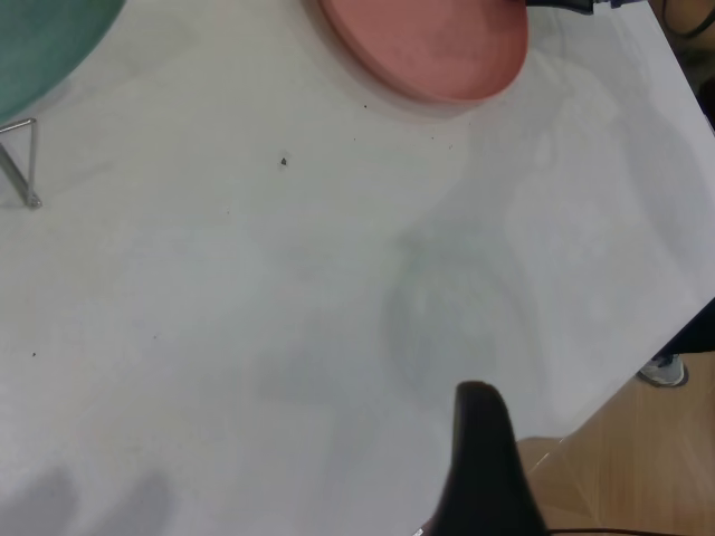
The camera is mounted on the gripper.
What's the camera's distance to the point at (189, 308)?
0.37 meters
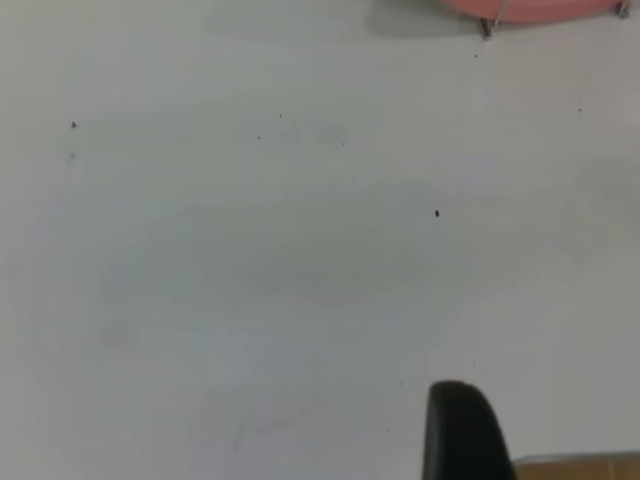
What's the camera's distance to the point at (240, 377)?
0.43 meters
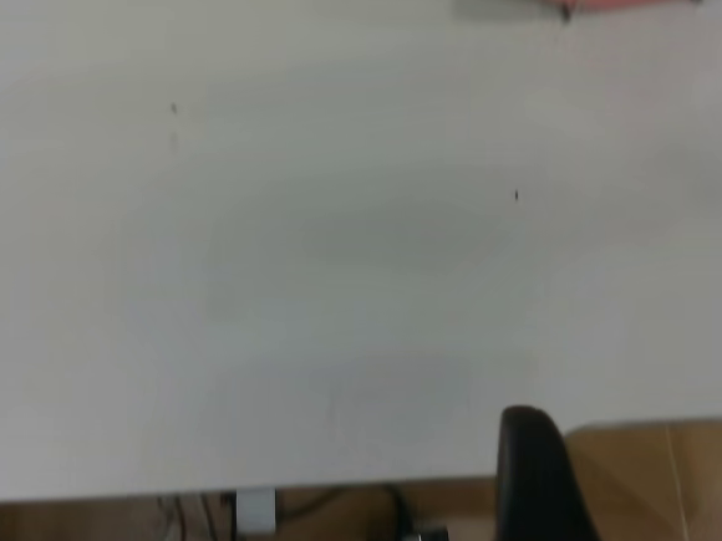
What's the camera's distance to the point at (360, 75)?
0.48 meters
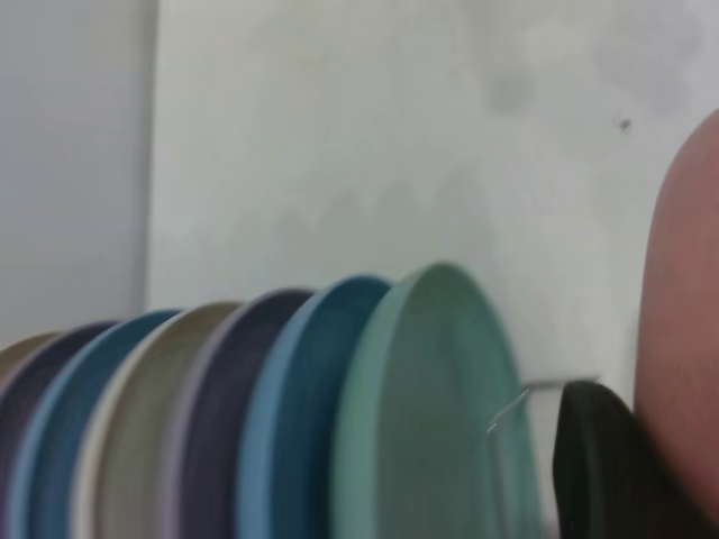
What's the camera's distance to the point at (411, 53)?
0.46 meters
